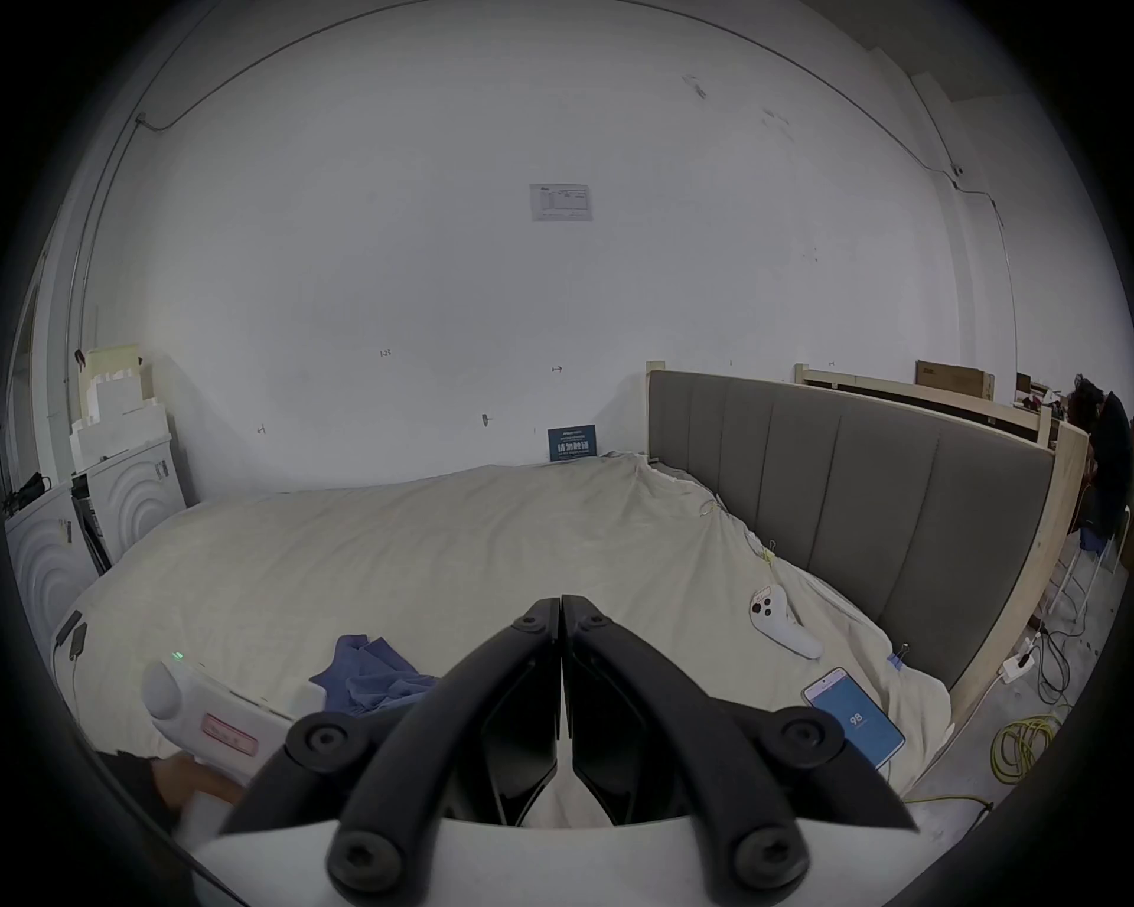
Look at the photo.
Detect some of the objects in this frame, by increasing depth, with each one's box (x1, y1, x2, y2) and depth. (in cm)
blue cloth: [309, 635, 438, 716]; 31.8 cm
white game controller: [749, 584, 823, 660]; 36.7 cm
white paper notice: [530, 184, 593, 221]; 99.7 cm
dark blue sign: [548, 425, 598, 462]; 124.9 cm

